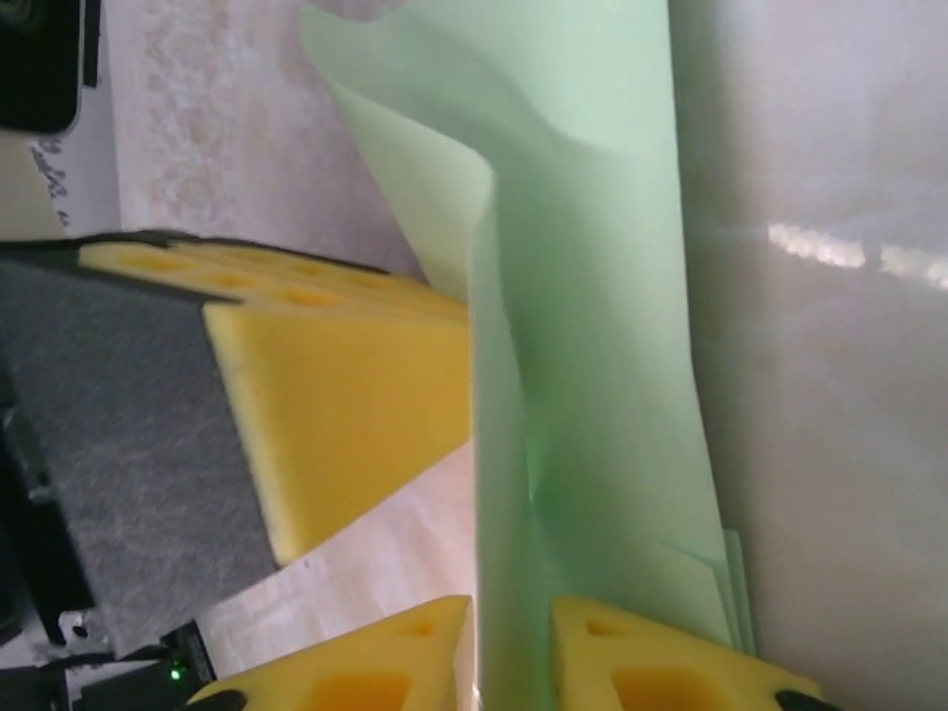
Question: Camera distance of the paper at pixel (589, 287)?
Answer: The depth of the paper at pixel (589, 287) is 0.084 metres.

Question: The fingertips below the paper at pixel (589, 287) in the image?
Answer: Yes.

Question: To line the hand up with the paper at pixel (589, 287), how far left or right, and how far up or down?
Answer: The gripper is lined up with the paper at pixel (589, 287) once it moves 0.010 metres to the right and 0.048 metres up.

